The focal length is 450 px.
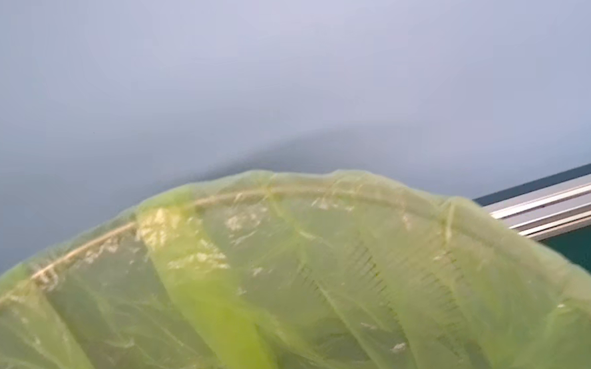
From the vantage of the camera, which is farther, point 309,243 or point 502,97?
point 502,97

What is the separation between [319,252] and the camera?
181 millimetres

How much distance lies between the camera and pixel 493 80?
1.043 ft

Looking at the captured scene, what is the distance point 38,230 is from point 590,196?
0.448m

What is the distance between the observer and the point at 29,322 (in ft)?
0.584

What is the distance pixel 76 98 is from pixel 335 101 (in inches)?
6.13

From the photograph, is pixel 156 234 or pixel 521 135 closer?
pixel 156 234

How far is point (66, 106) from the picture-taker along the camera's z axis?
311mm

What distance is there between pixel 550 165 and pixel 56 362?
15.19 inches

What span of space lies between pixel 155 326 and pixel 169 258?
0.100 feet

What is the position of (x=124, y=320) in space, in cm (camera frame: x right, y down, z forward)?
(-6.7, 5.3, 19.0)

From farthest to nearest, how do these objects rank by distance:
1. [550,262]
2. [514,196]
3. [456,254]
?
[514,196] > [456,254] > [550,262]

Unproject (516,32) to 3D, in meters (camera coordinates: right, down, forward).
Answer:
(0.148, -0.093, 0.297)

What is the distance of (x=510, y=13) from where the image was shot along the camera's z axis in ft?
0.948

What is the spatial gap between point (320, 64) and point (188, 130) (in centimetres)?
9.7

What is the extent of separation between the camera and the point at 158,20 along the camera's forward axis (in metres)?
0.283

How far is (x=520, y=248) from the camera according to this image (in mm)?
139

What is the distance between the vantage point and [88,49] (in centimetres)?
29.1

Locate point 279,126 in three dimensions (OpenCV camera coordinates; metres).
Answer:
(-0.008, -0.034, 0.328)

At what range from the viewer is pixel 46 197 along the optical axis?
0.350 meters

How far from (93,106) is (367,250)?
0.211 metres

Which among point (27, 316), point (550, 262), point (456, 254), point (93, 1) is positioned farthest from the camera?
point (93, 1)

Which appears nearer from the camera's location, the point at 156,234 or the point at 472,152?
the point at 156,234
